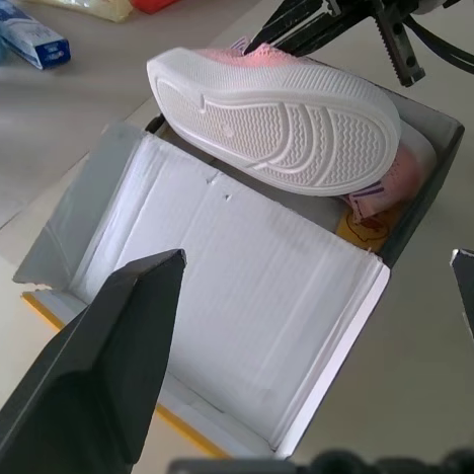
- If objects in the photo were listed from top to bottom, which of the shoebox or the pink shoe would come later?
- the shoebox
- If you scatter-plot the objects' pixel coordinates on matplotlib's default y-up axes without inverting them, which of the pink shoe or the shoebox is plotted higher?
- the shoebox
